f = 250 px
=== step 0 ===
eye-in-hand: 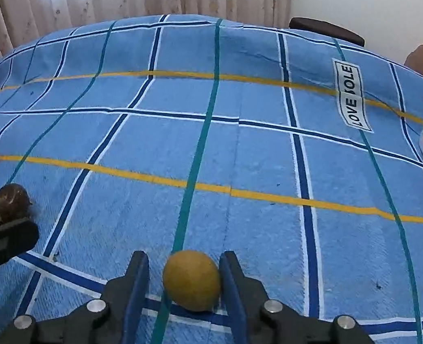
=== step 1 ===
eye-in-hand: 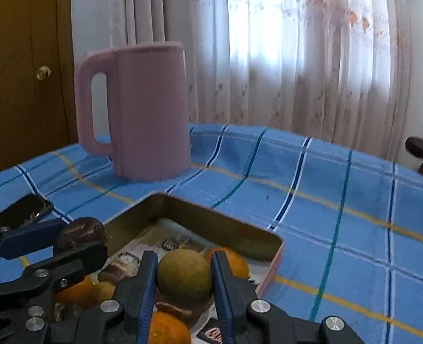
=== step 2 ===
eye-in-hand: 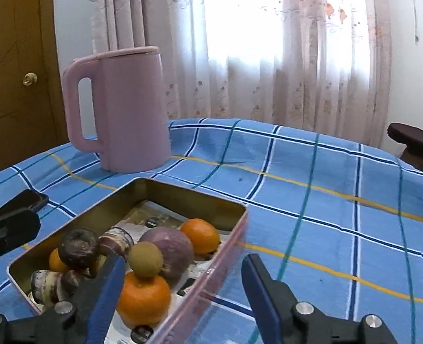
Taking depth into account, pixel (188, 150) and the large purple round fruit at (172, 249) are 31 cm apart.
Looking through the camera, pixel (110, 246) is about 21 cm away.
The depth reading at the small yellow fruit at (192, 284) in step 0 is 10 cm.
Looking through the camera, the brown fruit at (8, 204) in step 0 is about 12 cm away.
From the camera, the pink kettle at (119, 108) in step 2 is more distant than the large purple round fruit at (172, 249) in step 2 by 19 cm.
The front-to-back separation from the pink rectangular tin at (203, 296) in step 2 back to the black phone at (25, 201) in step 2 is 14 cm.
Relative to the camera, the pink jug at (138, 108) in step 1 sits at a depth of 35 cm.
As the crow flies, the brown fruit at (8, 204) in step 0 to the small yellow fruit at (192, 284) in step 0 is 12 cm.
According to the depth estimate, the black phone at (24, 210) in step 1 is 28 cm from the camera.
